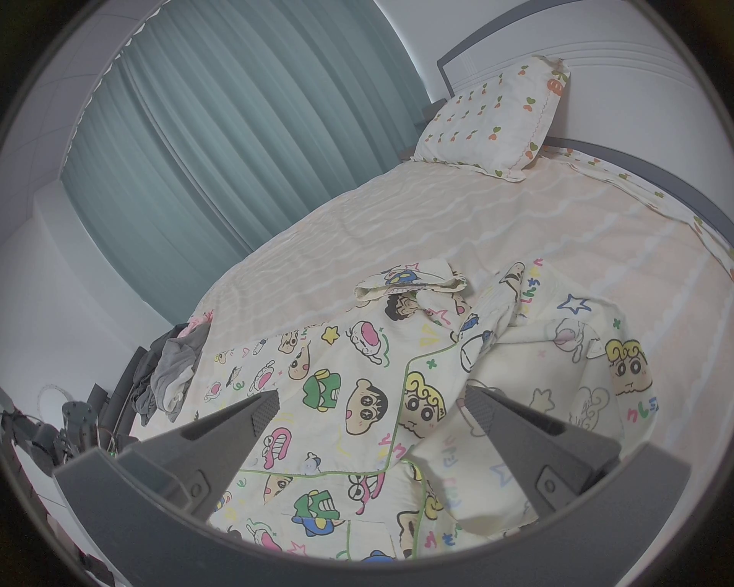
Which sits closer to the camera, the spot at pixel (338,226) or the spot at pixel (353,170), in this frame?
The spot at pixel (338,226)
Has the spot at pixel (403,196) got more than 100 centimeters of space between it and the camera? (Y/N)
N
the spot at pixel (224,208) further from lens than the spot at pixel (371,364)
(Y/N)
Y
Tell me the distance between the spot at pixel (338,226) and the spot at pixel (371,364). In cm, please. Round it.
51 centimeters
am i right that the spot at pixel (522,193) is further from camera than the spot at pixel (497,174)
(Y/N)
N
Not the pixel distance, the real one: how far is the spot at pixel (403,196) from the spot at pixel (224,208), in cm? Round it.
140 centimeters
